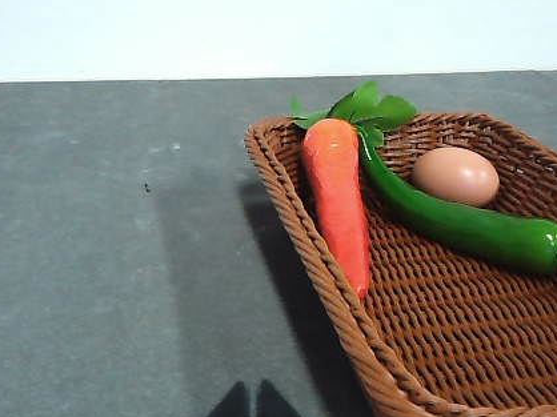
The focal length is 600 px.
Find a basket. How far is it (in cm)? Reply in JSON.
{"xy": [484, 333], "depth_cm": 31.9}
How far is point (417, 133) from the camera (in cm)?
45.4
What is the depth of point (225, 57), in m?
0.716
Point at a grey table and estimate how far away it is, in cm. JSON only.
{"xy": [5, 307], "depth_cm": 34.2}
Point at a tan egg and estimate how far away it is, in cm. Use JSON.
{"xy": [456, 175], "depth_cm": 41.2}
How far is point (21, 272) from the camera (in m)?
0.372
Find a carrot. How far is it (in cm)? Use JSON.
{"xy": [340, 199], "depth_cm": 36.6}
